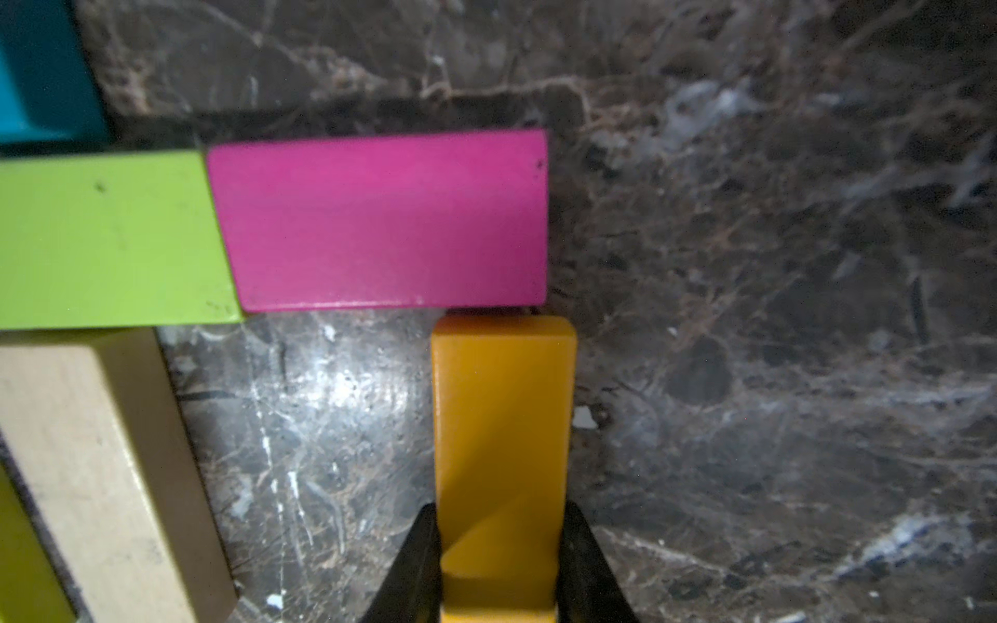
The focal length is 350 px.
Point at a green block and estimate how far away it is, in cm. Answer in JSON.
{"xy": [108, 238], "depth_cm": 6.7}
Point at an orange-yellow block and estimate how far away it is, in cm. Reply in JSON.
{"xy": [501, 409], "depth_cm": 7.2}
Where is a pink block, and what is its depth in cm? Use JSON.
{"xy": [377, 220], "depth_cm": 6.5}
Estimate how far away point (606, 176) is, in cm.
7.4
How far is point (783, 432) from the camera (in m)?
0.091
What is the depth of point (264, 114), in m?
0.073
